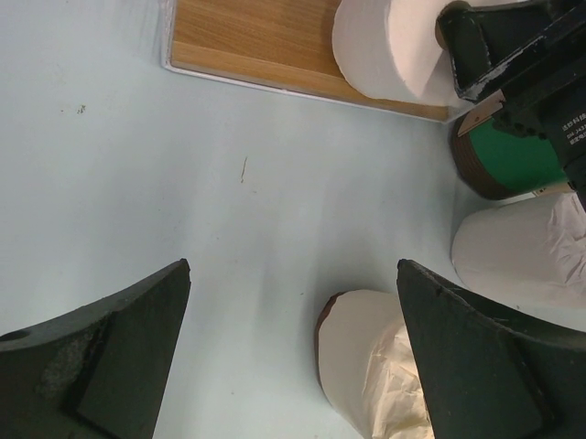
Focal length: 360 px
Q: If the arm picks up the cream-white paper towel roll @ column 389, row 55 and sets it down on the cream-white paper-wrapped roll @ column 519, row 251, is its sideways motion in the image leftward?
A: No
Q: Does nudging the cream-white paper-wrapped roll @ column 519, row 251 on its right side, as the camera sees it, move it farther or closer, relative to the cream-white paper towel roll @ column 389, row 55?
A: Closer
